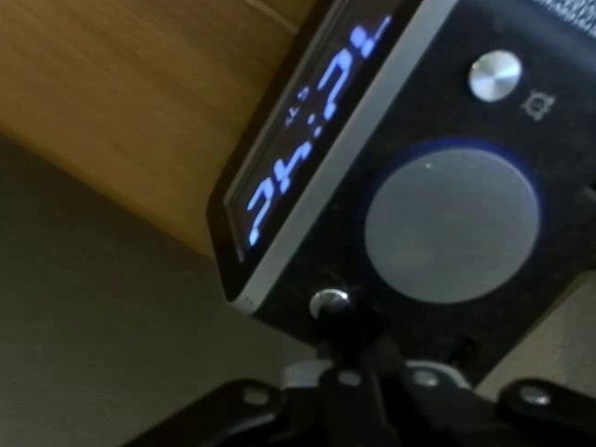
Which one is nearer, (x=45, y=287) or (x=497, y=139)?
(x=497, y=139)

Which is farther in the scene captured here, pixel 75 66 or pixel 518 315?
pixel 75 66

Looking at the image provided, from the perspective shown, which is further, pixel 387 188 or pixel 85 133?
pixel 85 133

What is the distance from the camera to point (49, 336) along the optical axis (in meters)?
0.482

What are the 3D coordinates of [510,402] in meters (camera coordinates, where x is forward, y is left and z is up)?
(0.122, -0.038, -0.032)

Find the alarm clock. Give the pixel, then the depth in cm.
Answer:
(450, 217), 15.9 cm

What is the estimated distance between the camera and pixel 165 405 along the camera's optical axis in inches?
20.06

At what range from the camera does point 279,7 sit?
0.674 ft

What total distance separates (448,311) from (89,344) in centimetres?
39.3

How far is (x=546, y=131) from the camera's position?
15.3 centimetres

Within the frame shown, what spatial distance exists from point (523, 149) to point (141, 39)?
0.119m

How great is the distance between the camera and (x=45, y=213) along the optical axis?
0.573m

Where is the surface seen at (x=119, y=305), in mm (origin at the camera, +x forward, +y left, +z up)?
(553, 152, -70)

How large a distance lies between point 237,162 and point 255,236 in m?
0.043

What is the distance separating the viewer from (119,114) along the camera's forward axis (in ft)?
0.711

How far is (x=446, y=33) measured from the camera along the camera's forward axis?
146 mm

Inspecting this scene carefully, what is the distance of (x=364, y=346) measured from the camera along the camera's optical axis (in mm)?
143

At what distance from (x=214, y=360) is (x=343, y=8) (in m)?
0.444
